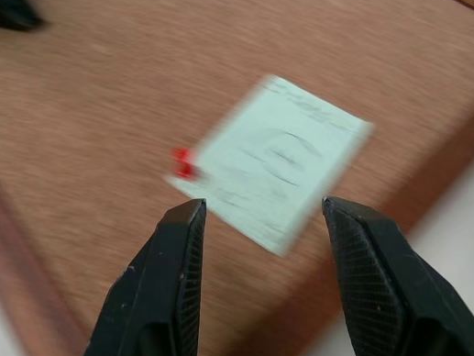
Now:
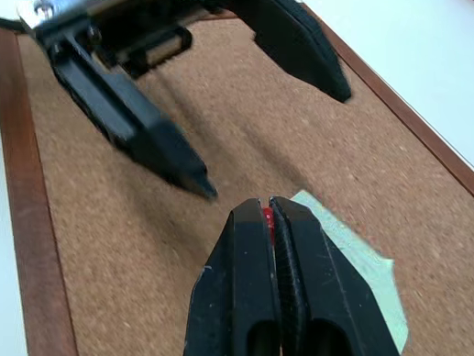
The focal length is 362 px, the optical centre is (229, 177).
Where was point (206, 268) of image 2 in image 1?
on the gripper
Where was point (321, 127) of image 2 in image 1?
out of view
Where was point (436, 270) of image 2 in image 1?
[337, 14]
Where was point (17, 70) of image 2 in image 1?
out of view
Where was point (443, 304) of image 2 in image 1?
[346, 37]
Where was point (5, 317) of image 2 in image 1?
out of view
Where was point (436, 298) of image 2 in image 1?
[339, 34]
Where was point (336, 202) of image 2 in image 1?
out of view
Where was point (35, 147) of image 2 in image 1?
out of view
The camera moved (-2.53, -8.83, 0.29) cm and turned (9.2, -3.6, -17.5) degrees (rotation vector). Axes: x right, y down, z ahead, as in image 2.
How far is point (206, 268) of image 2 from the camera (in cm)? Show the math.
Match in image 1: it moves with the camera, so can't triangulate
Depth ≈ 7.0 cm
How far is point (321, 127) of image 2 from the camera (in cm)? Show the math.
Match in image 1: out of view, so can't triangulate
Depth ≈ 26.2 cm
